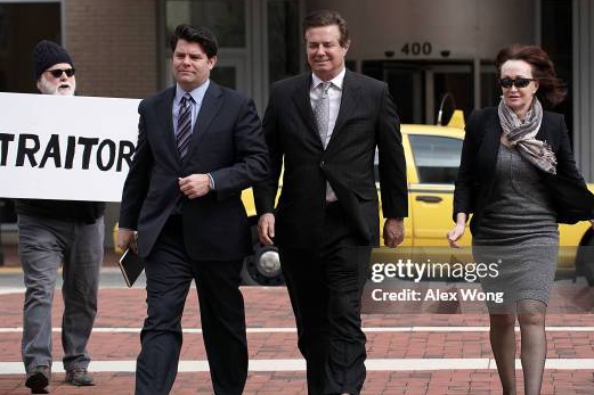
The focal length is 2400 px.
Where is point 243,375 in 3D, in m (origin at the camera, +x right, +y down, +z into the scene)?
(-0.27, 0.89, 11.95)

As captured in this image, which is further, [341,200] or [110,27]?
[110,27]

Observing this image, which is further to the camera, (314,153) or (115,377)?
(115,377)

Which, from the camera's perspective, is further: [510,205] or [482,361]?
[482,361]

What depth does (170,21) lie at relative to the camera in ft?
109

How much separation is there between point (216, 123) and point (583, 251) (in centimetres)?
211

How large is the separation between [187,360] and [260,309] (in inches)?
174

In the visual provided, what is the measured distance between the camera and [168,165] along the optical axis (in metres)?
11.6

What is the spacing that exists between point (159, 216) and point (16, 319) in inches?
305

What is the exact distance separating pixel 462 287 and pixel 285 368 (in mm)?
3585

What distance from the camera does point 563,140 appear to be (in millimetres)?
11484

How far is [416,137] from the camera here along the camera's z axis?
73.5ft

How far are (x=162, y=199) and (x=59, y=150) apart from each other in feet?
8.47

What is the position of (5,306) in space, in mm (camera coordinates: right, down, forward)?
(-2497, 936, 20494)

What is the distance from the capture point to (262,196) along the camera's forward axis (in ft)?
38.7

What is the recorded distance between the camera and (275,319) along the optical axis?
740 inches

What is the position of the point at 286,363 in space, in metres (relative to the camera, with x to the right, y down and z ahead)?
(-0.06, 1.05, 15.15)

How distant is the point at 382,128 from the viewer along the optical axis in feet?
38.4

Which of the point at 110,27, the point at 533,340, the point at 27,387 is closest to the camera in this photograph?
the point at 533,340

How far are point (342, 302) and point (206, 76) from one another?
133 cm

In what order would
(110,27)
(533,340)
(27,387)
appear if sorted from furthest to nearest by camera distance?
(110,27)
(27,387)
(533,340)

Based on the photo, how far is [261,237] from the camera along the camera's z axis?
11.6 metres

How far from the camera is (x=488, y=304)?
11.5m
